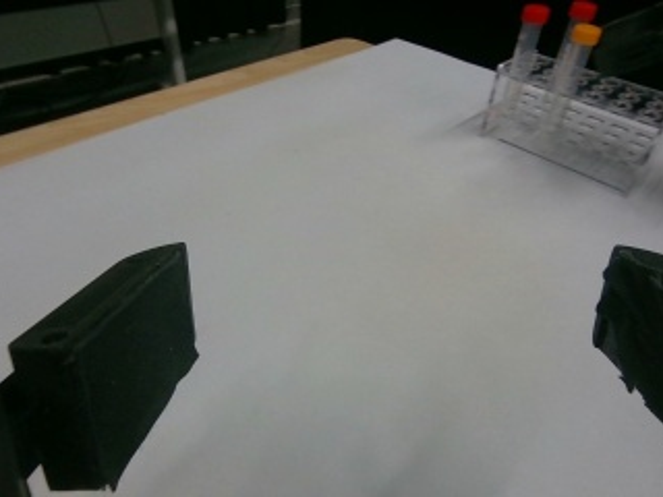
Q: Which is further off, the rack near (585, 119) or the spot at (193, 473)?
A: The rack near (585, 119).
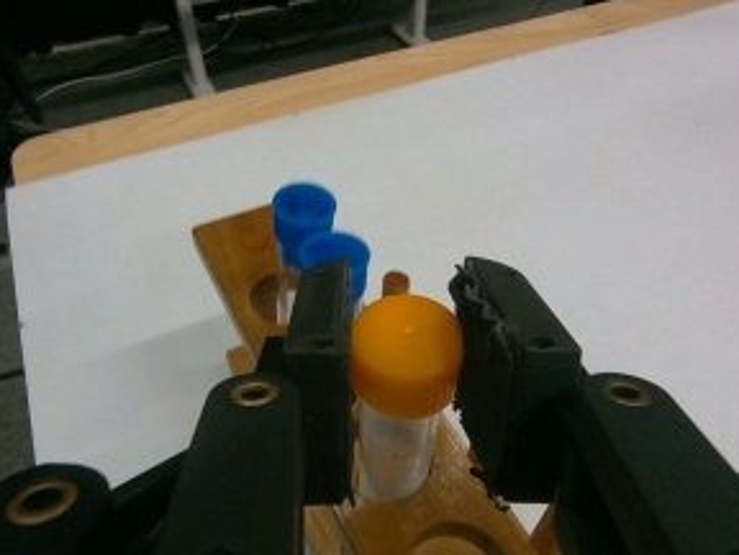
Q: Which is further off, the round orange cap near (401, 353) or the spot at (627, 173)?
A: The spot at (627, 173).
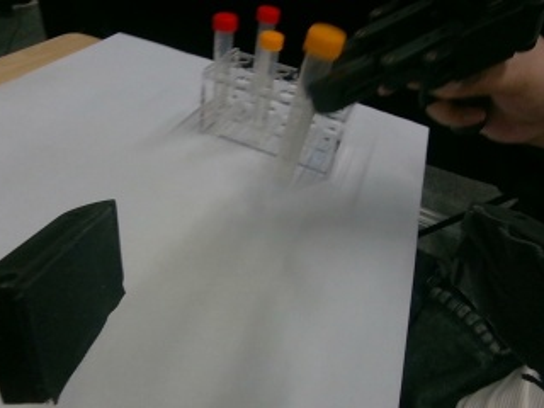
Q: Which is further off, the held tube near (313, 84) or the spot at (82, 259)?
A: The held tube near (313, 84).
